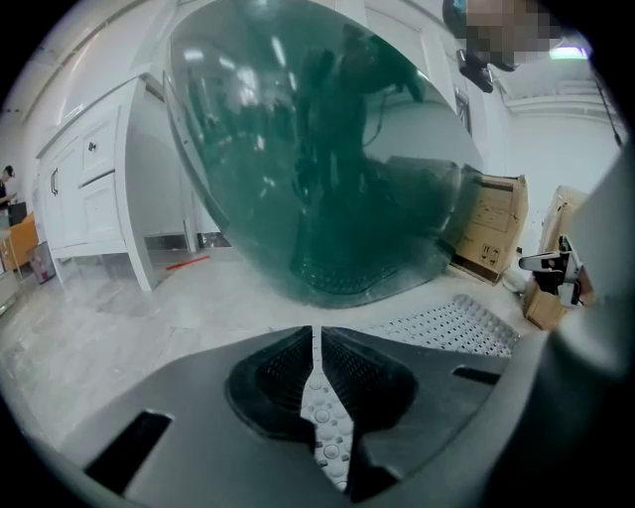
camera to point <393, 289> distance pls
roughly 42.7 cm
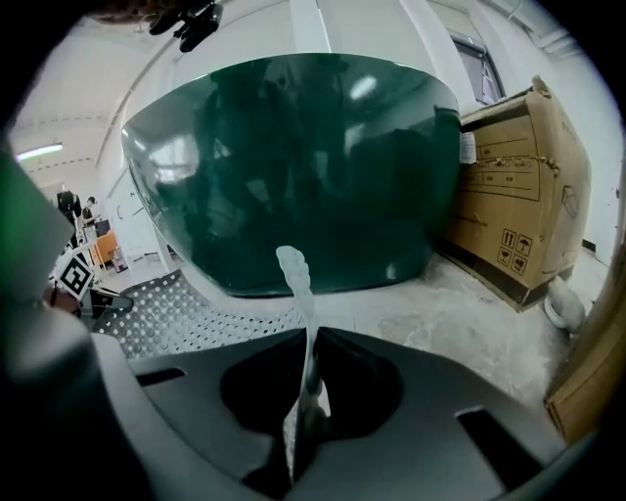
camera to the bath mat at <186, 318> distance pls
roughly 33.7 cm
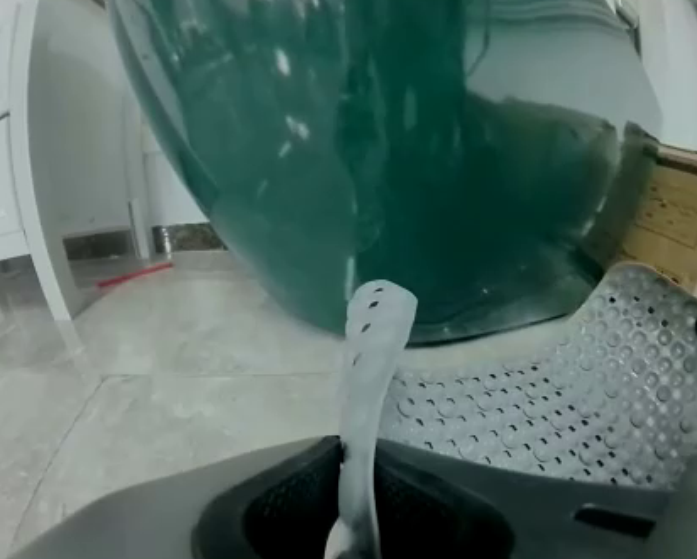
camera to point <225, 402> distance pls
roughly 25.6 cm
